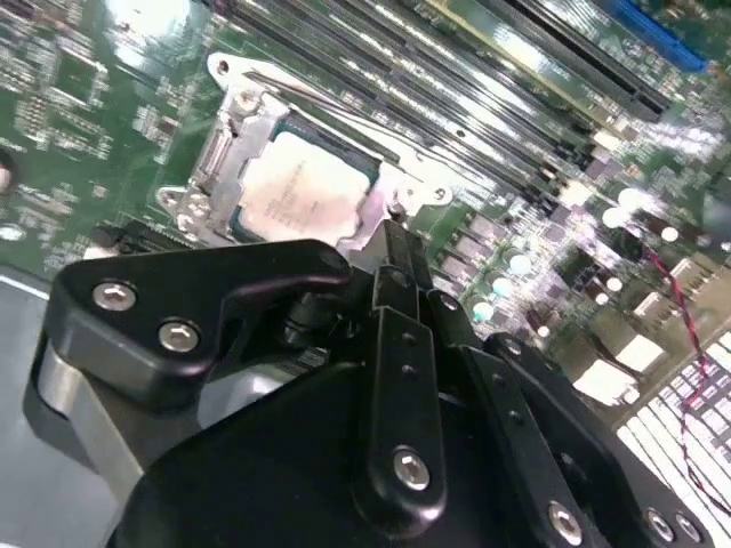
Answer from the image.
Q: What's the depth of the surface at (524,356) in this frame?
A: 4.6 inches.
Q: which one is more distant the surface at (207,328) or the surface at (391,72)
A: The surface at (391,72).
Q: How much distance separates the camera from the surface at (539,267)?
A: 8.0 inches.
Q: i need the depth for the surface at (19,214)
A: 7.3 inches.
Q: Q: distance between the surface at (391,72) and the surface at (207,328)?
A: 5.0 inches.
